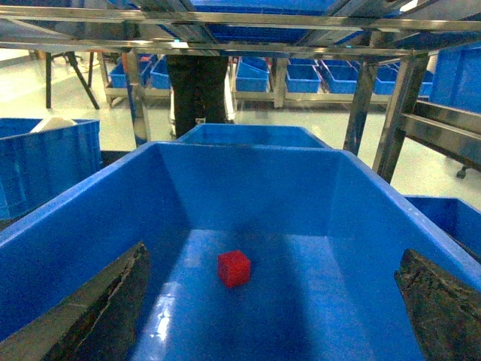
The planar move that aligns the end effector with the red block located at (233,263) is 3 centimetres to the left and 24 centimetres down.
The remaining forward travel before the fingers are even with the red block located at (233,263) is 24 centimetres.
